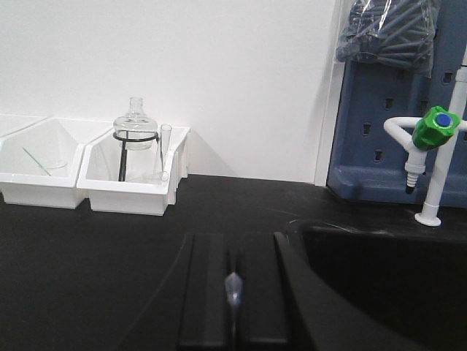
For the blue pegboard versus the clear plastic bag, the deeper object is the blue pegboard.
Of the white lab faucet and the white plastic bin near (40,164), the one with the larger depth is the white plastic bin.
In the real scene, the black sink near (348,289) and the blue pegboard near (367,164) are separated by 27 cm, point to point.
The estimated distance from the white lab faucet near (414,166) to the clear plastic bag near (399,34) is 28 cm.
